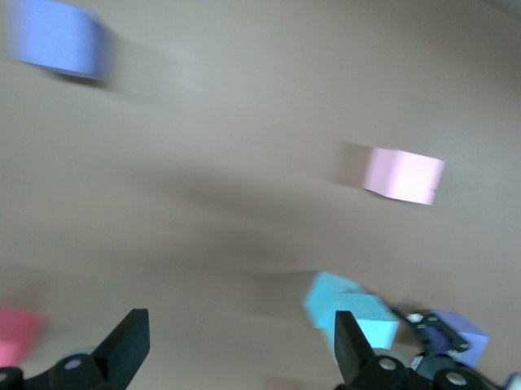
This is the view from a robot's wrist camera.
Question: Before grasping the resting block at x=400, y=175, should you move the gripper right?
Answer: yes

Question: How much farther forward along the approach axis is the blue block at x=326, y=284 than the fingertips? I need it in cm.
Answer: Around 27.1 cm forward.

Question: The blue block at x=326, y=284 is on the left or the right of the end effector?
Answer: Right, as far as I can tell.

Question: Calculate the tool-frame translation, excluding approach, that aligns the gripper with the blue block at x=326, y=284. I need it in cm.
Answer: It's 9.9 cm right and 8.3 cm down.

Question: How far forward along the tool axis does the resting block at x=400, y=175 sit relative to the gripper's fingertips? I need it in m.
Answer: Roughly 0.230 m ahead of the tips.

